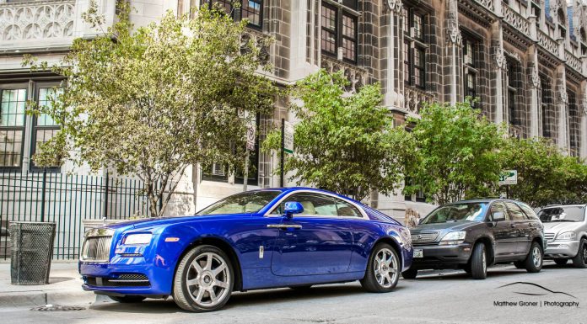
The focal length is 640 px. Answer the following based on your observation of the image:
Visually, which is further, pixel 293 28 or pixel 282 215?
pixel 293 28

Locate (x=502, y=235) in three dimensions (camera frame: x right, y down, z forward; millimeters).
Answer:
(4286, 1507, 13195)

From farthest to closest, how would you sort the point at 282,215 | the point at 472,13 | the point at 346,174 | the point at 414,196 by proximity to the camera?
the point at 472,13 > the point at 414,196 > the point at 346,174 > the point at 282,215

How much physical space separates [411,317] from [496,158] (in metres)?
15.6

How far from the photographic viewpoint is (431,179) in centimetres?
2014

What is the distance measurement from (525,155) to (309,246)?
18129 millimetres

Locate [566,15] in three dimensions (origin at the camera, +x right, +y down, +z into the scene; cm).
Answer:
(1774, -954, 4178)

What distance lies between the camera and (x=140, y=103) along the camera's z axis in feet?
38.8

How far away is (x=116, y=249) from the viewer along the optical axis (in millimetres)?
7590

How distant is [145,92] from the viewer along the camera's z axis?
458 inches

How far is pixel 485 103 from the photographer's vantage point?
32000 mm

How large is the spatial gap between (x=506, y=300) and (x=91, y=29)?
11860 millimetres

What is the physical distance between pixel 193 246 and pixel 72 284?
311cm

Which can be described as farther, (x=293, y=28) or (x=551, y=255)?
(x=293, y=28)

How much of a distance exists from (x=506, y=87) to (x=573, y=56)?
12.5m

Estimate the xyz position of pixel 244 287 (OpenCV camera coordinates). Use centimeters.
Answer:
(-62, 157, 802)

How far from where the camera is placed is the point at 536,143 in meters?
26.0

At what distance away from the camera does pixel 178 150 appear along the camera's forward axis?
1198cm

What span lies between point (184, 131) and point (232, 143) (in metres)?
1.67

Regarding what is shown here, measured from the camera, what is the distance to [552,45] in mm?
39312

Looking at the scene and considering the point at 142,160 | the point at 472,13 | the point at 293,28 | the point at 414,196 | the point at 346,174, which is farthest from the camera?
the point at 472,13

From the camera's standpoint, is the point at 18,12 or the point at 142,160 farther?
the point at 18,12

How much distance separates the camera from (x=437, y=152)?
65.0ft
